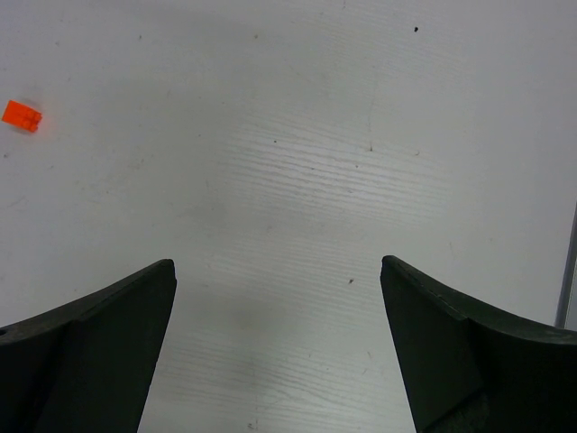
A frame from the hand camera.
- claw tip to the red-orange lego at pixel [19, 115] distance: 22.5 centimetres
